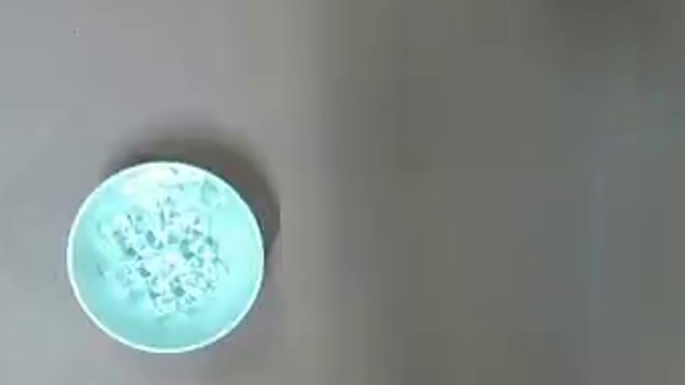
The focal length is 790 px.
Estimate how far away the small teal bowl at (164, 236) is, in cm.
54.9
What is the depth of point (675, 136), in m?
0.58
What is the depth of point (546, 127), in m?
0.58
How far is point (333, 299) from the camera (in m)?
0.60
